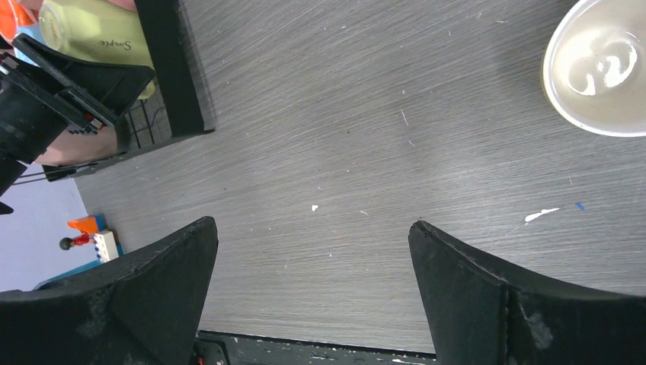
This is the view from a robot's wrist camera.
Question: Q: distance between the pale mug near (598, 65) and the spot at pixel (105, 74)?
A) 5.3 inches B) 17.4 inches C) 9.6 inches D) 2.9 inches
Answer: B

Question: Say how much deeper the spot at pixel (105, 74) sits than the pale mug near (598, 65).
A) 0.9 inches B) 0.4 inches C) 1.8 inches D) 3.8 inches
Answer: D

Question: Along the viewing direction, how far away is the spot at pixel (196, 271)?
A) 2.7 inches B) 1.5 inches C) 0.9 inches D) 4.8 inches
Answer: D

Question: When you look at this picture and think about how far things are from the camera, which would you say is nearer, the spot at pixel (586, 227) or the spot at pixel (318, 239)?
A) the spot at pixel (586, 227) B) the spot at pixel (318, 239)
Answer: A

Question: Tell me the distance from the viewpoint to the spot at pixel (193, 26).
A) 17.0 inches B) 27.1 inches
Answer: A

Question: How far is the spot at pixel (162, 303) away from the spot at pixel (318, 239)?
A) 7.0 inches B) 23.1 inches C) 12.7 inches D) 41.8 inches
Answer: C

Question: Is distance camera to the spot at pixel (162, 303) smaller than 8.5 inches?
A) No B) Yes
Answer: B

Question: How far is the spot at pixel (90, 220) from where the picture was taken?
A) 15.5 inches B) 25.9 inches
Answer: B

